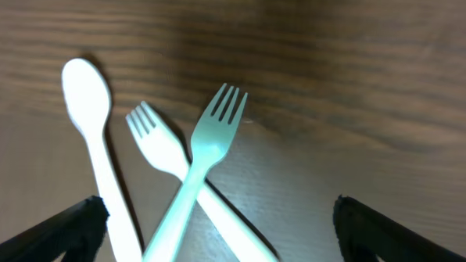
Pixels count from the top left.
If the arm must approach the fork at 159,144 from the side without crossing over the white spoon at 86,92 in the image, should it come from the right or left?
right
Measured horizontally, which is nearer the left border of the photo: the white spoon at 86,92 or the fork at 159,144?
the white spoon
